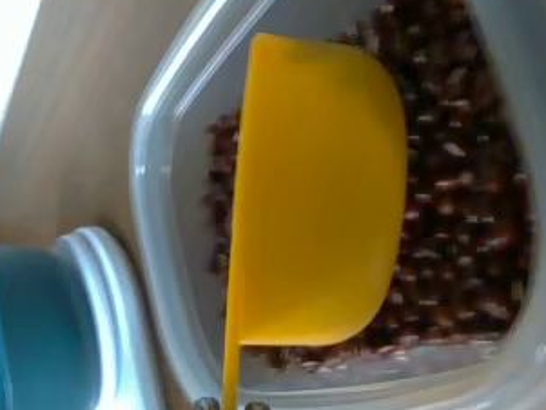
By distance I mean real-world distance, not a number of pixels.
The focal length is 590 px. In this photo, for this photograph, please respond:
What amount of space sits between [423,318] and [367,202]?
0.067 m

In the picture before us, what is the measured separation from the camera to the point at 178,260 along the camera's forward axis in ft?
0.703

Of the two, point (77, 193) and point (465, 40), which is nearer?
point (465, 40)

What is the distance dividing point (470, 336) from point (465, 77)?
6.2cm

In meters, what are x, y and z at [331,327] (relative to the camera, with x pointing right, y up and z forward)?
(0.010, -0.022, 0.104)

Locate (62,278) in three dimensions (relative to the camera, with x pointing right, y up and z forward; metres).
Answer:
(-0.148, -0.052, 0.405)

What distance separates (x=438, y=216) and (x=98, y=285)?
1.016 ft

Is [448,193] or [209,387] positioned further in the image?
[209,387]

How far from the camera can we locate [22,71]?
692mm

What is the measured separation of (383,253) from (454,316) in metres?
0.054

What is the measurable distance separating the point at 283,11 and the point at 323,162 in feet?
0.242

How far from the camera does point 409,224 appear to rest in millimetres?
160

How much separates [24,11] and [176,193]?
49.0cm

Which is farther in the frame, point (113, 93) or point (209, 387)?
point (113, 93)

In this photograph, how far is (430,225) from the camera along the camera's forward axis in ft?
0.509

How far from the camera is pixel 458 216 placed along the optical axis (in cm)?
14.8

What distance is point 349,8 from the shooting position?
0.159m

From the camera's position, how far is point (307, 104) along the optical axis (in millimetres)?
103

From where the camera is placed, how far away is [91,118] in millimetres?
493

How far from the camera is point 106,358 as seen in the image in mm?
401

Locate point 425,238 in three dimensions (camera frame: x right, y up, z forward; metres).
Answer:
(0.040, -0.009, 0.156)

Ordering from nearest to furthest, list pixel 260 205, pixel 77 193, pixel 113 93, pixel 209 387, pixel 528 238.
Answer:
pixel 260 205 < pixel 528 238 < pixel 209 387 < pixel 113 93 < pixel 77 193

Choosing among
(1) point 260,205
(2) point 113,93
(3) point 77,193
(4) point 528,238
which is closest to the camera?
(1) point 260,205
